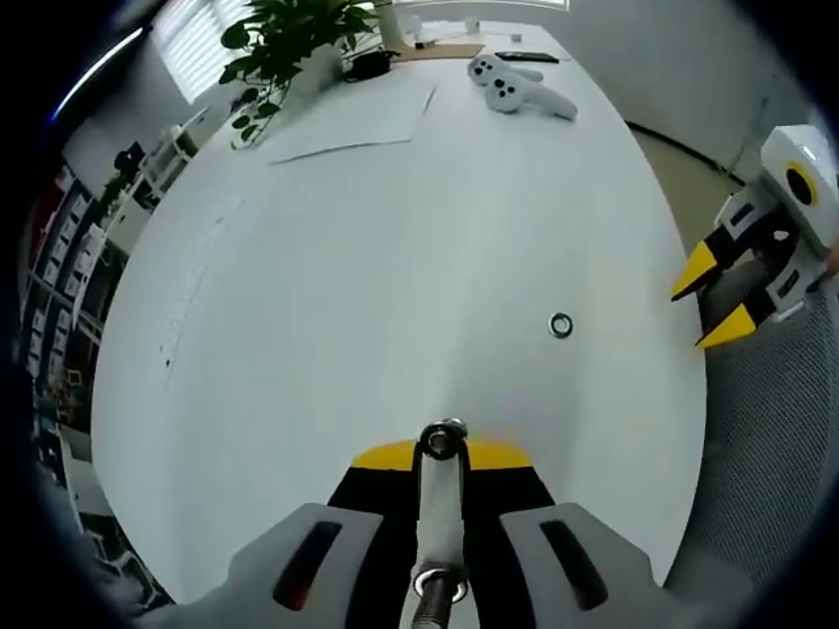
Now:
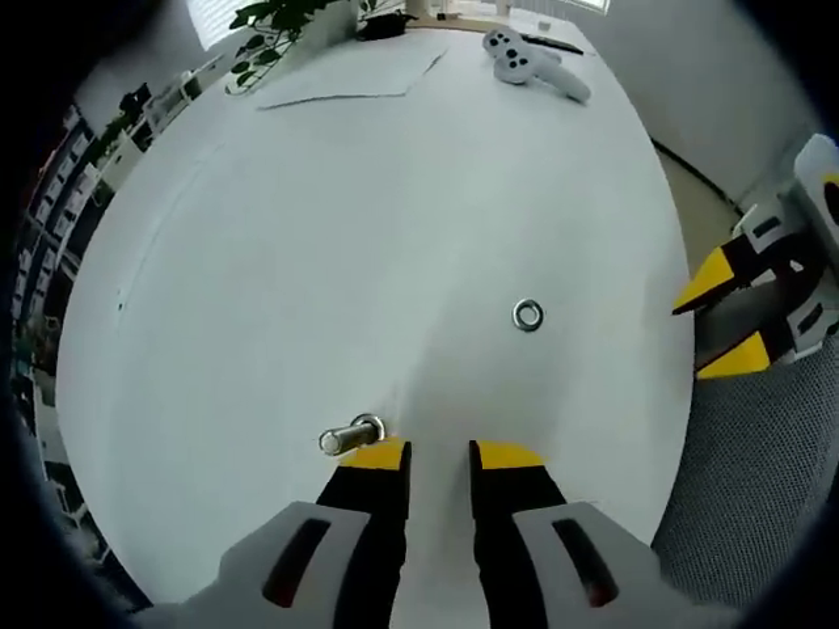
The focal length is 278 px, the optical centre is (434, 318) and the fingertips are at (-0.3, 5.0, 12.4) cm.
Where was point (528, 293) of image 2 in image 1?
[555, 306]
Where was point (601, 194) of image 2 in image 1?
[600, 207]
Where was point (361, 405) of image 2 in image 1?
[417, 422]
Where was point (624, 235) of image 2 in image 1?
[624, 238]
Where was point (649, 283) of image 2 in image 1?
[651, 274]
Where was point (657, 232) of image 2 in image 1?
[651, 227]
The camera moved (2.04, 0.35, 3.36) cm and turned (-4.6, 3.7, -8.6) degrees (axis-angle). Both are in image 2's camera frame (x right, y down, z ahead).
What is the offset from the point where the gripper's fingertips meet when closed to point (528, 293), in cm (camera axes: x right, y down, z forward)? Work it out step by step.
Match in image 1: (555, 306)
Lens distortion: small
Without the rotation = (555, 306) rotated by (4.6, -3.7, 8.6) degrees = (537, 301)
Parallax in x = 537 - 528 = 9 px, too small to triangulate
Depth by eye: about 16.6 cm
Right of the camera: about 5.9 cm
Down from the camera: about -1.6 cm
Offset = (right, down, depth) - fingertips = (5.9, -1.6, 16.6) - (-0.3, 5.0, 12.4) = (6.2, -6.6, 4.2) cm
Between the fingers? no
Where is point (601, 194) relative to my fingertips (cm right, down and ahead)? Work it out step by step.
Match in image 1: (600, 207)
Lens distortion: too large to triangulate
Depth by eye: about 19.3 cm
Right of the camera: about 14.6 cm
Down from the camera: about -10.8 cm
Offset = (right, down, depth) - fingertips = (14.6, -10.8, 19.3) - (-0.3, 5.0, 12.4) = (14.9, -15.8, 6.9) cm
Between the fingers? no
